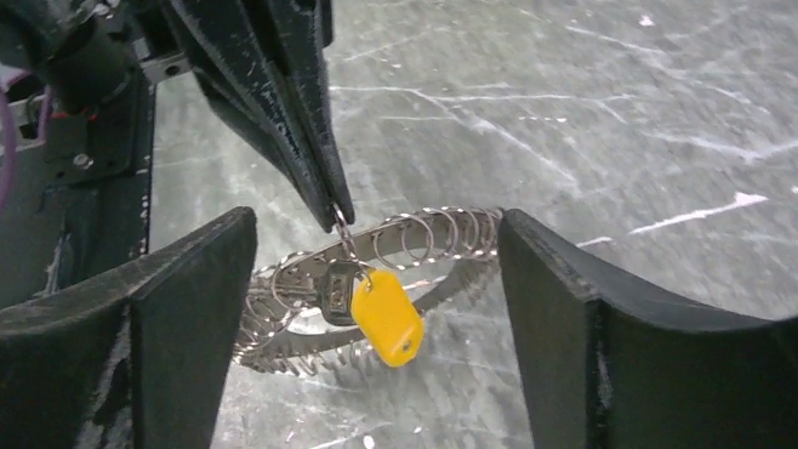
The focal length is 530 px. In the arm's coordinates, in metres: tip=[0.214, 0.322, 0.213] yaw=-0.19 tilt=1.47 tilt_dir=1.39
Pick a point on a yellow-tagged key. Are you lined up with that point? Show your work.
Yellow-tagged key: at (386, 316)
Going straight down, the gripper lands at: (393, 284)
Offset right in the picture ≈ -0.003 m
Offset up in the picture ≈ -0.010 m
Picture right, in the arm's axes = (cos(yaw), sin(yaw)) = (cos(-0.19), sin(-0.19)) = (0.982, -0.189)
Picture up, in the arm's axes = (-sin(yaw), cos(yaw)) = (0.189, 0.982)
Move = offset right × picture right + offset up × picture up = -0.003 × (0.982, -0.189) + (-0.010) × (0.189, 0.982) = (-0.005, -0.009) m
Goal = tip + move = (0.214, 0.322) + (-0.005, -0.009) = (0.209, 0.313) m
Distance to move = √((-0.005)² + (-0.009)²) = 0.010 m
Lined up (within 0.02 m)? 0.010 < 0.02, so yes
